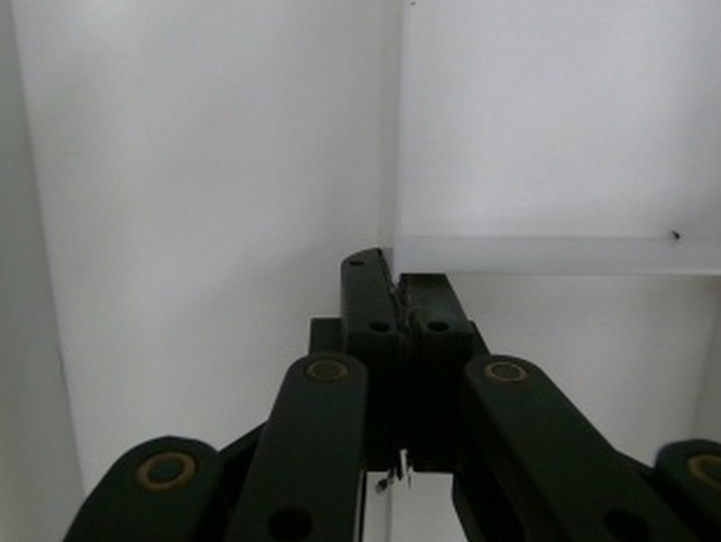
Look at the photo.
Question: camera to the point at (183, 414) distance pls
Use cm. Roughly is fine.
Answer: Roughly 18 cm.

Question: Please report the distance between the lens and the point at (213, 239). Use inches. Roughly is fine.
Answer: Maybe 7 in.

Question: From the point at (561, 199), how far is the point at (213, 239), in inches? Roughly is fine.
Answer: I'd say 5 in.

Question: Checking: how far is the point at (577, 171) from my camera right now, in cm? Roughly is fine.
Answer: 16 cm from the camera.

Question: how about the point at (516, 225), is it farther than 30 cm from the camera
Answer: no

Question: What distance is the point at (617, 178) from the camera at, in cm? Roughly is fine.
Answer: 17 cm.

